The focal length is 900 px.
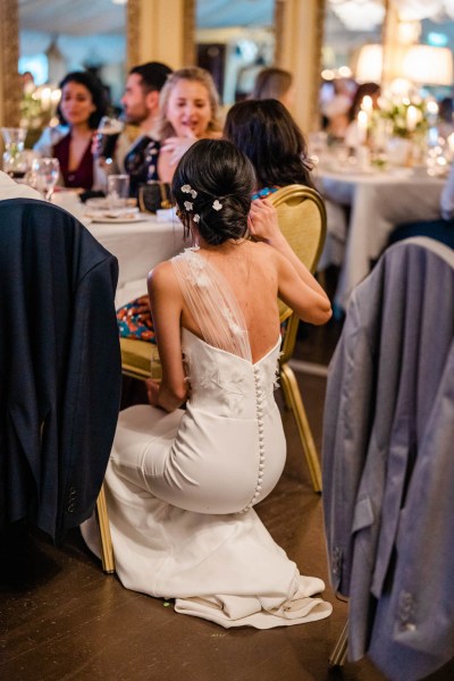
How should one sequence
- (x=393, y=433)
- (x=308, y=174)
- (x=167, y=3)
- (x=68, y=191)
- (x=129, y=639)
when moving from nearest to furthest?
(x=393, y=433) → (x=129, y=639) → (x=308, y=174) → (x=68, y=191) → (x=167, y=3)

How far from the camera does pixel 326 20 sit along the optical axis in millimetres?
7035

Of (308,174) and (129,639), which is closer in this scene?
(129,639)

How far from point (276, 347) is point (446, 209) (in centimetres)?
297

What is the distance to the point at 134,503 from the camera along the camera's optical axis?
7.75ft

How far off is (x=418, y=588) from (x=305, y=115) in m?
6.04

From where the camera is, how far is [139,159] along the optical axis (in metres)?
3.73

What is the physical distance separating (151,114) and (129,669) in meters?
3.08

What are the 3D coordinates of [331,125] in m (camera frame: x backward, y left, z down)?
(-7.07, -0.83, -1.69)

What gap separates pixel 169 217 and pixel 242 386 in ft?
3.21

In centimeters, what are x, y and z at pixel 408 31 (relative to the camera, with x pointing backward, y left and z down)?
(-775, -156, -267)

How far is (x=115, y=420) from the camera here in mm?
2133

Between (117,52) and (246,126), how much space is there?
9.84ft

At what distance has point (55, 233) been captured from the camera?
1.97m

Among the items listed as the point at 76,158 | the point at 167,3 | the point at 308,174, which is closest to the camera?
the point at 308,174

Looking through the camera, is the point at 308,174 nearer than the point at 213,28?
Yes

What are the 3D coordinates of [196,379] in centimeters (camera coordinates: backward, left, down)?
(-220, 7, 10)

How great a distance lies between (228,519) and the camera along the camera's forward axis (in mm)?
2271

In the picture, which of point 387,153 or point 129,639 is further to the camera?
point 387,153

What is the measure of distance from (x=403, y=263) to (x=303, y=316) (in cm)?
91

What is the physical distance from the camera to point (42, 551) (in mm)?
2453

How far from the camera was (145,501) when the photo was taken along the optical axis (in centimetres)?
236

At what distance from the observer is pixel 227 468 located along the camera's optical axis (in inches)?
85.5
